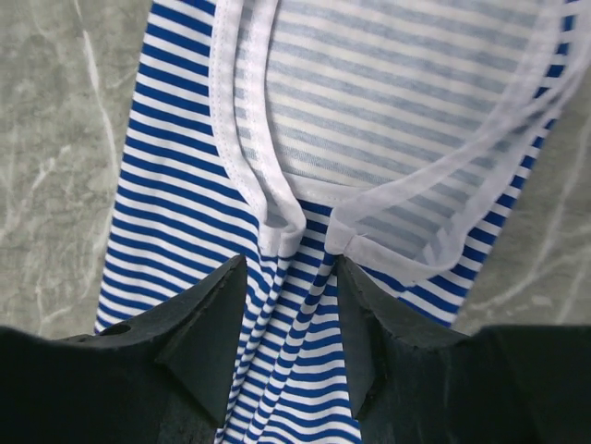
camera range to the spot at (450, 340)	6.3 cm.
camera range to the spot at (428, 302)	18.6 cm.
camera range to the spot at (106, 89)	20.5 cm.
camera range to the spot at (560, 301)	17.7 cm.
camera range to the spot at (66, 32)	20.3 cm.
